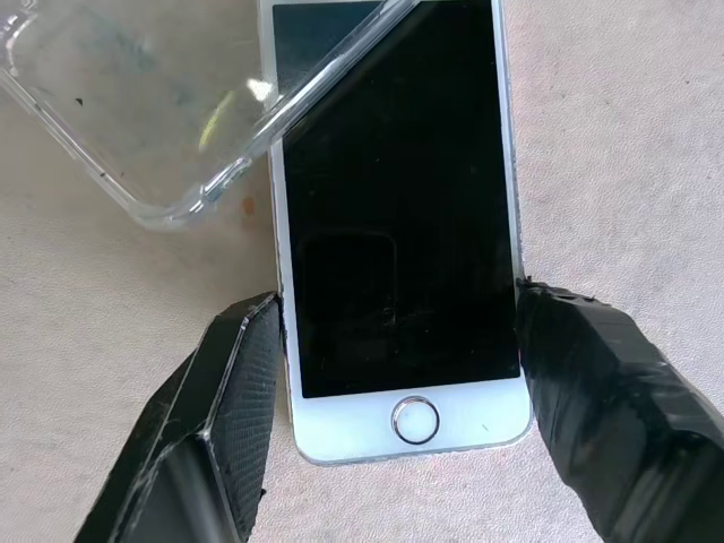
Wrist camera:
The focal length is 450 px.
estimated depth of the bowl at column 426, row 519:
Can't see any bowl
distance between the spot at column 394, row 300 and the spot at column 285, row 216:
0.030 m
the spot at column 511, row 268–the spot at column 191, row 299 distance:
0.075 m
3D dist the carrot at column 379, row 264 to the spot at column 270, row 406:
Carrot not found
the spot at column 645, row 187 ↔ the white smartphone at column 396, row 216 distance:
0.067 m
